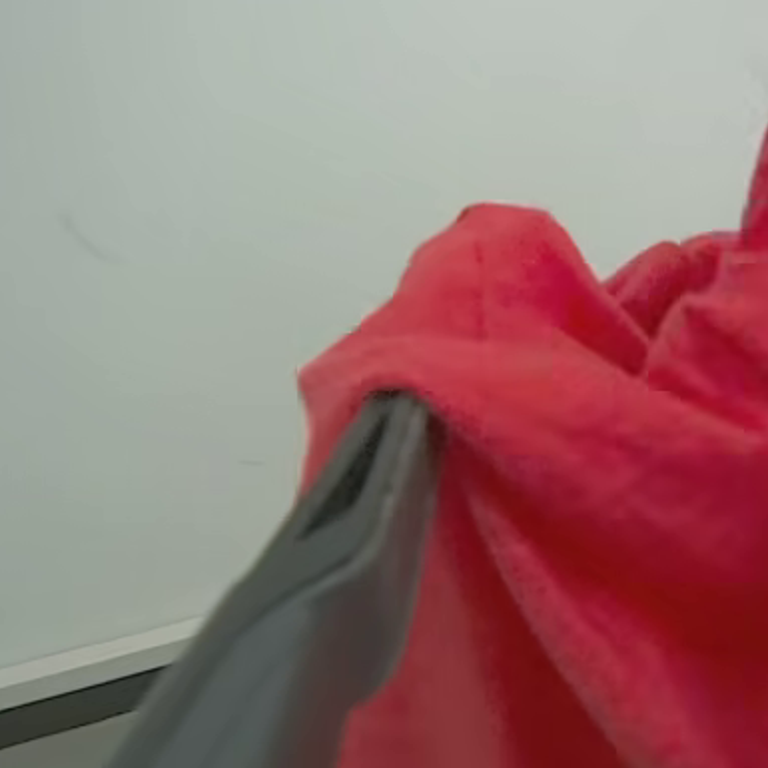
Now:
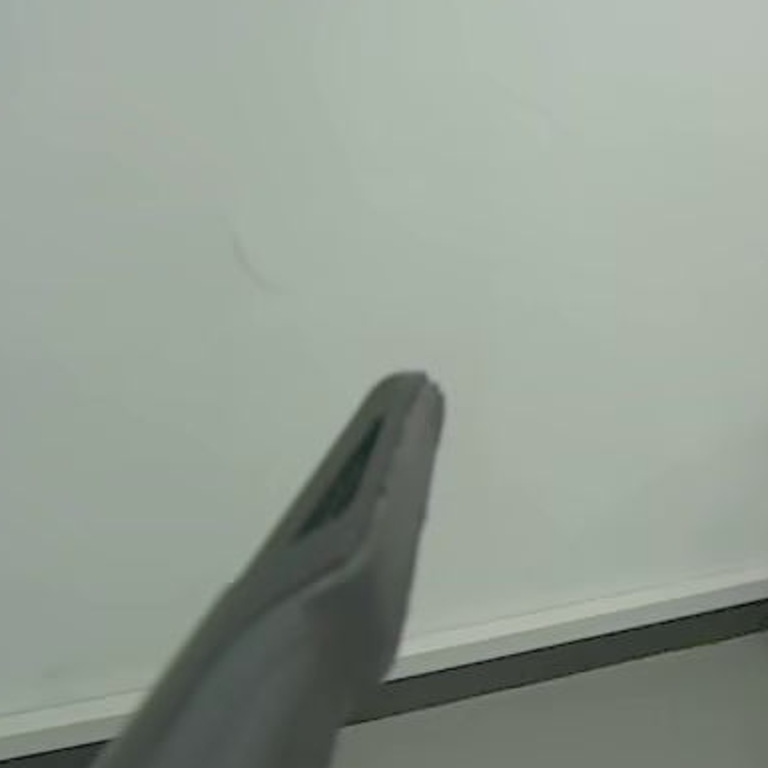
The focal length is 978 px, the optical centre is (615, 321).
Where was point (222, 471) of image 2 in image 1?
[39, 477]
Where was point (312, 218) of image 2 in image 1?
[106, 217]
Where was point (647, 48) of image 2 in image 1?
[453, 25]
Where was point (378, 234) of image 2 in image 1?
[181, 228]
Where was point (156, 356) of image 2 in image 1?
out of view
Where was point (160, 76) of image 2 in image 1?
out of view
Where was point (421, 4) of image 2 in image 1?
out of view
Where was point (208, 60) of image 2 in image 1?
out of view
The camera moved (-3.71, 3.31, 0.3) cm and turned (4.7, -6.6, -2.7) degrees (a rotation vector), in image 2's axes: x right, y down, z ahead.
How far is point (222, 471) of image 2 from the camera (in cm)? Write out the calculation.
Match in image 1: (39, 477)
Lens distortion: too large to triangulate
Depth by eye ≈ 57.4 cm
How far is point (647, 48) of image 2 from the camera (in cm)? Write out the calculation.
Match in image 1: (453, 25)
Lens distortion: small
Without the rotation = (453, 25) rotated by (-4.7, 6.6, 2.7) degrees = (581, 109)
Shift in x = 581 - 647 = -66 px
Pixels from centre = 581 - 615 = -34 px
Depth = (focal length · move right - pixels from centre · move ahead) / shift = (978 · (-3.71) - (-34) · 0.3) / (-66) = (-3628.38 - (-10.2)) / (-66) = -3618.18 / (-66) = 54.8 cm
